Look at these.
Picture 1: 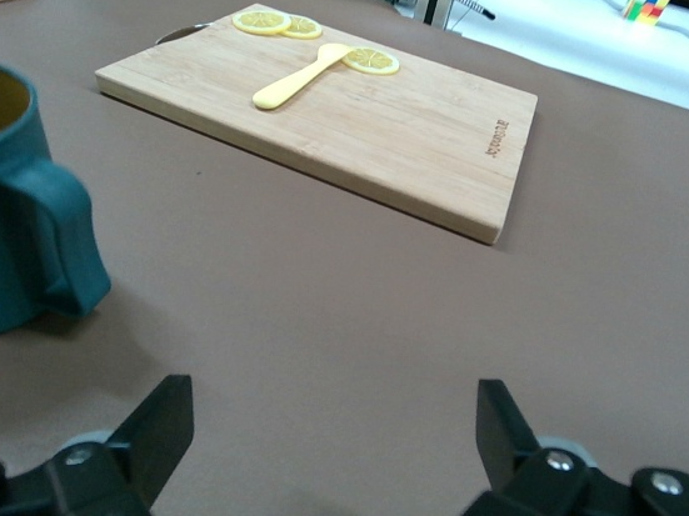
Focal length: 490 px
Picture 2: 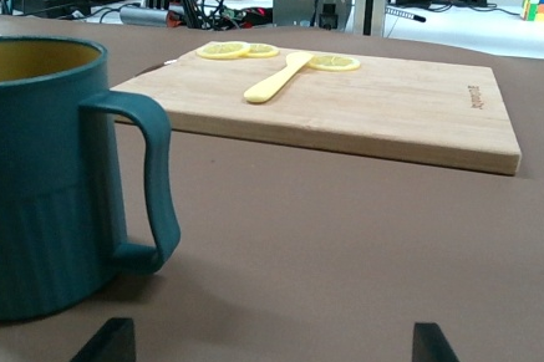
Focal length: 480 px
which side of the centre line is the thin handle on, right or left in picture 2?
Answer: left
